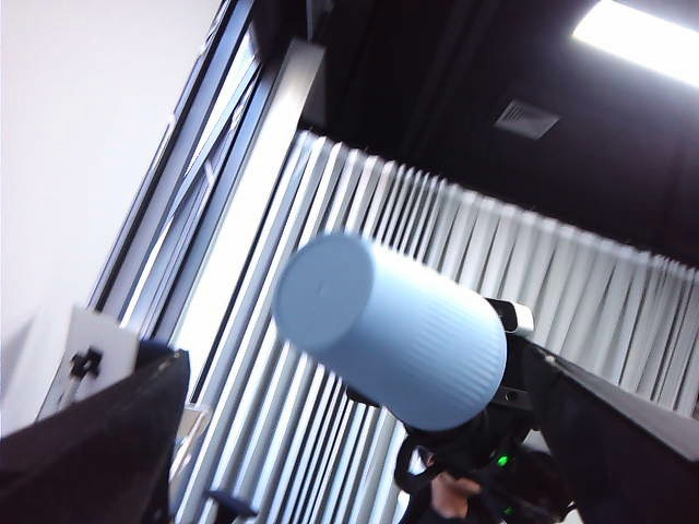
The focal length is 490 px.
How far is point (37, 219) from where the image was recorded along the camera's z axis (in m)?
1.135

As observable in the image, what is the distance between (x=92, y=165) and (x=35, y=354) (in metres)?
0.529

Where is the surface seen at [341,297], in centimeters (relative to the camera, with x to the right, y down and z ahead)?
(-0.6, 1.3, 18.8)

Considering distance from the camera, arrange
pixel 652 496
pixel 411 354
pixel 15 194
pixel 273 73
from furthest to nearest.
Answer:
pixel 273 73 > pixel 15 194 > pixel 411 354 > pixel 652 496

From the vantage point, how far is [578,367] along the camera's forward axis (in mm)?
114

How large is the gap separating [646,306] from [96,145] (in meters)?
3.063

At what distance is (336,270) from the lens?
0.195 meters

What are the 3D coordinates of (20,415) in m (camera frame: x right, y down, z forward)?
(-0.927, 0.421, 1.365)

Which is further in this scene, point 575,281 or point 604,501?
point 575,281

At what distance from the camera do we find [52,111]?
3.469 feet

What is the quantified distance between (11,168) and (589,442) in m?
1.183

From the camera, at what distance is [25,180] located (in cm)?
105.2

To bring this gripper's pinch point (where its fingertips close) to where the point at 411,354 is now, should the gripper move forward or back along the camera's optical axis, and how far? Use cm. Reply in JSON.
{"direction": "forward", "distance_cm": 5.6}

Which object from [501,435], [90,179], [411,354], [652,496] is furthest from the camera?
[90,179]

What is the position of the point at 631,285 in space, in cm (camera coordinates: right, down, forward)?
(171.0, 14.4, 311.1)

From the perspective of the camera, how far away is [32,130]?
1019mm

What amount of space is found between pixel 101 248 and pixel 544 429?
1573 mm

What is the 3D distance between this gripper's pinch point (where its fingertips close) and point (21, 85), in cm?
109.4

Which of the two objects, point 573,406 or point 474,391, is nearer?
point 573,406

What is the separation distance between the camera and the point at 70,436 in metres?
0.086

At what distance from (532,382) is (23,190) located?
120.9cm

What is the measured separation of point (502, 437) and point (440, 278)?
14.4 centimetres

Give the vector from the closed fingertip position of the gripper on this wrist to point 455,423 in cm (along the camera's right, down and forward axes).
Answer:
(4.2, 4.1, 7.8)

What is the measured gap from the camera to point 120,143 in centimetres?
136.3

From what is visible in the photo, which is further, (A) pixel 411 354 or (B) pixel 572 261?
(B) pixel 572 261

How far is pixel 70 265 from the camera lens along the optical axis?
134.2 cm

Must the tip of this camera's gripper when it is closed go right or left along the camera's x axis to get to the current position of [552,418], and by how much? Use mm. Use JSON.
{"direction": "right", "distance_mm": 46}
